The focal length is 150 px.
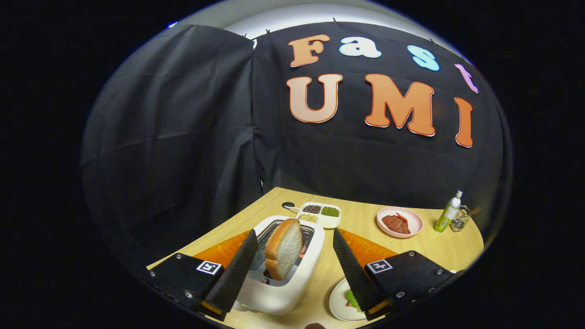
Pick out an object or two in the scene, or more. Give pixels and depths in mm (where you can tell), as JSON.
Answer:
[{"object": "bread slice", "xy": [284, 248], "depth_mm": 141}, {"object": "toaster", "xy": [293, 283]}, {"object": "greens", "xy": [351, 299]}]

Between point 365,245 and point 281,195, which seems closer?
point 365,245

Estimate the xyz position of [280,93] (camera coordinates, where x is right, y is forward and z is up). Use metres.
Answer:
(-0.103, 0.830, 0.561)

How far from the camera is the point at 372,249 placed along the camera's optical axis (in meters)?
0.09

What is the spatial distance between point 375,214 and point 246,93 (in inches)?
41.58

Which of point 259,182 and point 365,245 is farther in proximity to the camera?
point 259,182

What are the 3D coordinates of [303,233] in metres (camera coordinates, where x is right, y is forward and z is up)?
(0.011, 0.235, -0.123)

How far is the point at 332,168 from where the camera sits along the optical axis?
79.8cm

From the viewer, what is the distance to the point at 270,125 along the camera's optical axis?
3.032ft

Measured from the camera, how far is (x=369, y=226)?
0.47 meters

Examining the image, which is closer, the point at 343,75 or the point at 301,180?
the point at 343,75

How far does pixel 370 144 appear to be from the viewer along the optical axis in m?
0.66

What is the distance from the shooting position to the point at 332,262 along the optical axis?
31.1 centimetres

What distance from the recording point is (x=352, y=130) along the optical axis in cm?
68.4

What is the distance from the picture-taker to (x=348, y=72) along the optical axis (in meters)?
0.58

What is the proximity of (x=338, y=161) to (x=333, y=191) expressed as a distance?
205mm

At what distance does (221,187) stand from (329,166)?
2.043ft

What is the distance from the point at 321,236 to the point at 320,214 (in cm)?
31.4
